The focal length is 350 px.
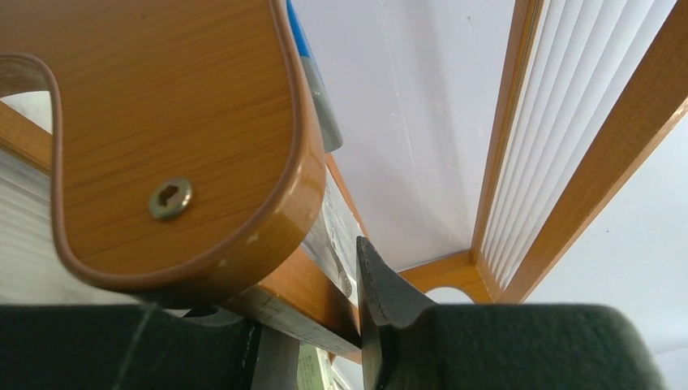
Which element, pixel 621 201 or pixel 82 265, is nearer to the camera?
pixel 82 265

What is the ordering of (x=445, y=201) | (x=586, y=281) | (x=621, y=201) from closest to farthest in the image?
(x=445, y=201)
(x=621, y=201)
(x=586, y=281)

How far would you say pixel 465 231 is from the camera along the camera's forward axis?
0.48m

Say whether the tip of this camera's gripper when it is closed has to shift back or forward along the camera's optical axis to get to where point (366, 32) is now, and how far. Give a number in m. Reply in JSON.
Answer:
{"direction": "forward", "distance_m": 0.148}

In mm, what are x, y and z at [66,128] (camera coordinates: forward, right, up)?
(61, -49, 12)

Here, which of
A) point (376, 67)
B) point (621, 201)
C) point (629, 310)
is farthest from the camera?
point (629, 310)

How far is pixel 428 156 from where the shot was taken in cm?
38.9

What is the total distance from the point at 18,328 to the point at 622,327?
0.06m

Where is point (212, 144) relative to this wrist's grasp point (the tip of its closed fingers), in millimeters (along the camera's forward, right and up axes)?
(-94, -14, 27)

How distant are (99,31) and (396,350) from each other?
0.258 ft

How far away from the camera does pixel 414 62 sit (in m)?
0.32

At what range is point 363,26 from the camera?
0.966 feet

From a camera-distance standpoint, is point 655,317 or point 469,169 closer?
point 469,169

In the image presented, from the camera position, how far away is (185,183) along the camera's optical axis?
0.05m

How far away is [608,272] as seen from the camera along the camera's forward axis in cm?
57.9

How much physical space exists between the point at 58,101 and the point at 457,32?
313mm

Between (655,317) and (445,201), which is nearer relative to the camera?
(445,201)

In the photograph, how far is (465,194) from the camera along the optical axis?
43.2cm

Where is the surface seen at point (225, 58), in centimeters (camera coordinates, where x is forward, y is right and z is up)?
(6.1, -2.1, 2.5)

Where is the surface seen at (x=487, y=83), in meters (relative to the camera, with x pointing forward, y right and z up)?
(0.340, 0.136, 0.112)

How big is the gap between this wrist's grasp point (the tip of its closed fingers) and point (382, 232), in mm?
317

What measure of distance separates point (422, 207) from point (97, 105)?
0.40m

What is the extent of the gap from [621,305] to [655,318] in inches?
4.65

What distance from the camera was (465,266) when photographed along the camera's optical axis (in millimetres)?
500

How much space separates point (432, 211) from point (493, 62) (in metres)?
0.19

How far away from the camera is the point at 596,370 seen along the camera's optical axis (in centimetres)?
3.0

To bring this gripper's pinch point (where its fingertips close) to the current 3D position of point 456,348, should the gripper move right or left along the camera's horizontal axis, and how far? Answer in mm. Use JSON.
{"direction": "right", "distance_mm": 17}
